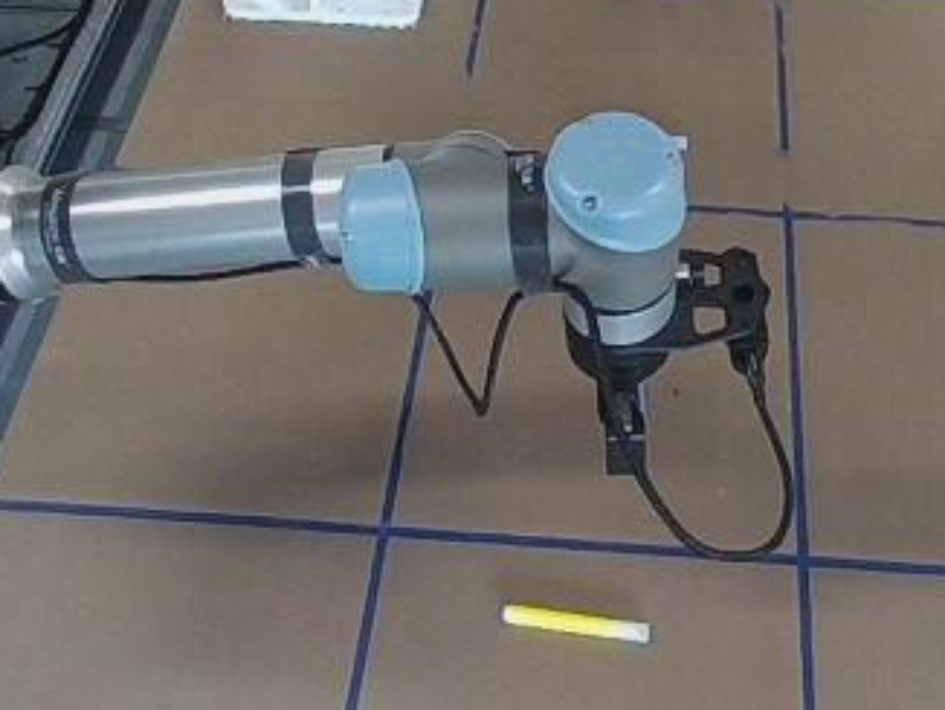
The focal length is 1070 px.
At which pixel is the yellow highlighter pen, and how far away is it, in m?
(531, 618), 0.970 m
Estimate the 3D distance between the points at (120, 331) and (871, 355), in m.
0.80
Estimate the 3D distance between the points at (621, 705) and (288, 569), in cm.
33.2
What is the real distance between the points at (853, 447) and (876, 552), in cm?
10.6
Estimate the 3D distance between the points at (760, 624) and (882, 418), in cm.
24.9
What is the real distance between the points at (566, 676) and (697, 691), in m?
0.12
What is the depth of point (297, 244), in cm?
72.5
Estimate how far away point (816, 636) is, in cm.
96.9
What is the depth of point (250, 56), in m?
1.39
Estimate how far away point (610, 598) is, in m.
0.99
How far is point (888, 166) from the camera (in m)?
1.28
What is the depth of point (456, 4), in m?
1.44
